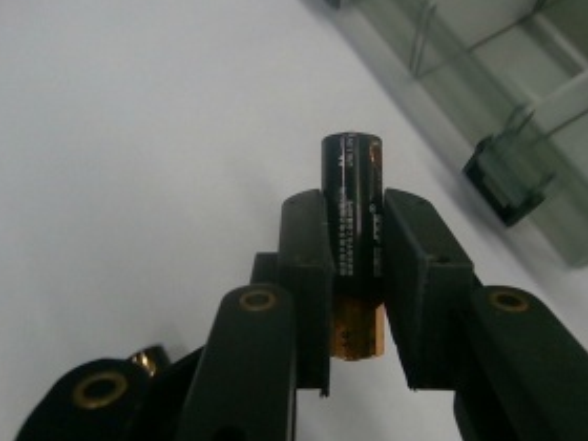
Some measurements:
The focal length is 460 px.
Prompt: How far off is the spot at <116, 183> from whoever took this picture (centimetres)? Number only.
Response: 18.7

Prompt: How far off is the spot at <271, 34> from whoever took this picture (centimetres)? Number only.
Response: 20.2

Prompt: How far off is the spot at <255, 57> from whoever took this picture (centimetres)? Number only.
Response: 19.9

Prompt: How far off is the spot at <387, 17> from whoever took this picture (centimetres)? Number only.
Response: 17.6

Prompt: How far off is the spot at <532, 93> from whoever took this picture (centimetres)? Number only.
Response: 17.9

